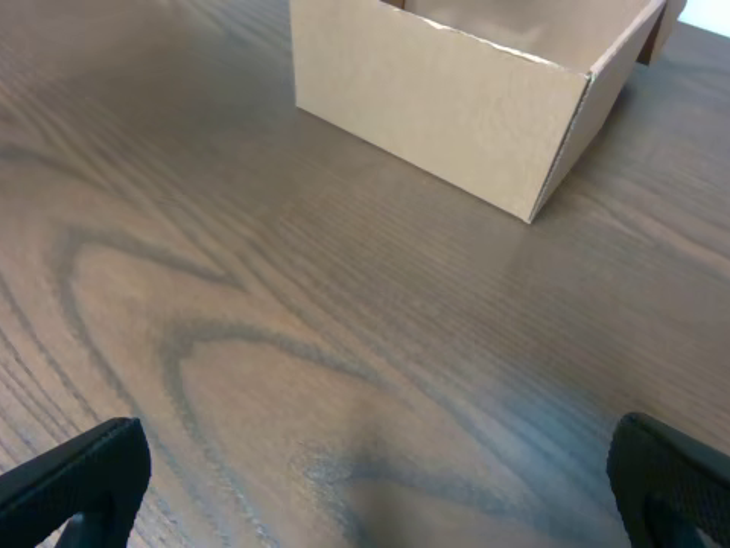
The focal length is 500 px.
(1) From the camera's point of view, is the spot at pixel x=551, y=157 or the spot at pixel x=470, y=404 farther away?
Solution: The spot at pixel x=551, y=157.
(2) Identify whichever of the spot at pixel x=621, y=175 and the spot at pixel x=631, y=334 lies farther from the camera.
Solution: The spot at pixel x=621, y=175.
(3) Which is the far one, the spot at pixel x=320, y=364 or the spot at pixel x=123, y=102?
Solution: The spot at pixel x=123, y=102.
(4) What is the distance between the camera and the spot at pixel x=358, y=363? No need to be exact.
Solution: 24cm.
